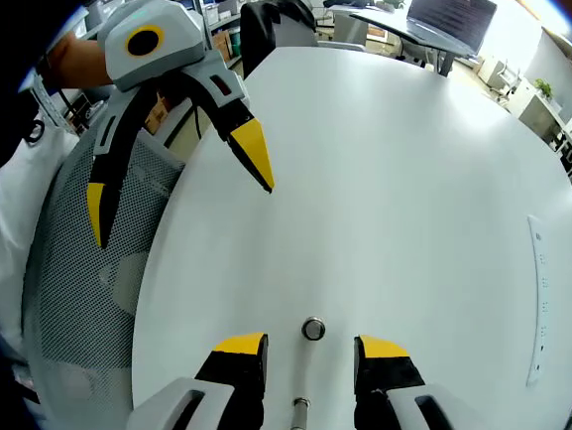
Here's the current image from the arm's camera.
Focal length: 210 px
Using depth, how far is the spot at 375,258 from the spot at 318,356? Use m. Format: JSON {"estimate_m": 0.108}
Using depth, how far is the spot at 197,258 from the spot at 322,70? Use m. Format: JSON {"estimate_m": 0.422}
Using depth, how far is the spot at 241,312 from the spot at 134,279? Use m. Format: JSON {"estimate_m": 0.175}
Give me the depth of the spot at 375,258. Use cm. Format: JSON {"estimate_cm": 19.0}
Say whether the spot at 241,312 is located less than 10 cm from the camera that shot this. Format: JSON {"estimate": false}
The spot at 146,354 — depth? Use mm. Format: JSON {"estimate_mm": 164}
